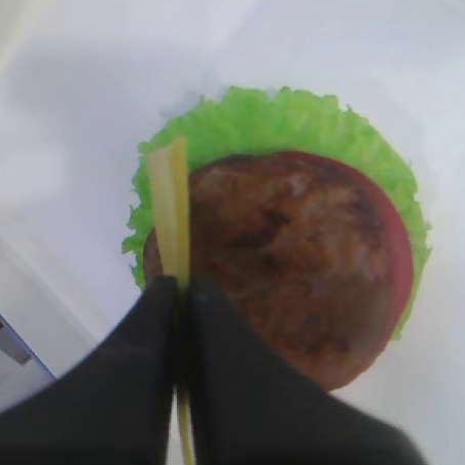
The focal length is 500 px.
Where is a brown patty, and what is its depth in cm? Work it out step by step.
Location: (288, 227)
Edge pixels: (209, 165), (391, 331)
Apparent size = sqrt((391 - 209)**2 + (331 - 165)**2) = 246 px
Real size ~ 8.2 cm
Depth = focal length * real size / apparent size = 500 * 8.2 / 246 = 16.7 cm
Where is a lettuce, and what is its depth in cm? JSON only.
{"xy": [252, 121], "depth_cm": 19.7}
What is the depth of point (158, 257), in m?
0.193
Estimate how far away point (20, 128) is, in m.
0.265
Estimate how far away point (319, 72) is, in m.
0.204
